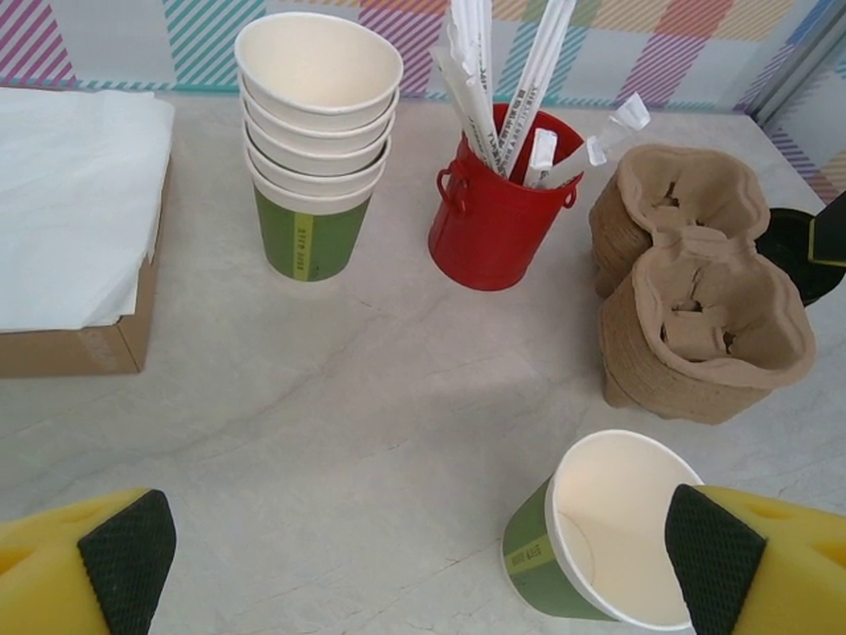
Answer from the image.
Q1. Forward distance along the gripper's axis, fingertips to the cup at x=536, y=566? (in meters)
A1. 0.113 metres.

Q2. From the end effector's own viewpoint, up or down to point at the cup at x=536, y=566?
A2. Down.

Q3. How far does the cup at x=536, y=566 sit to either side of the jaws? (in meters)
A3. Right: 0.061 metres.

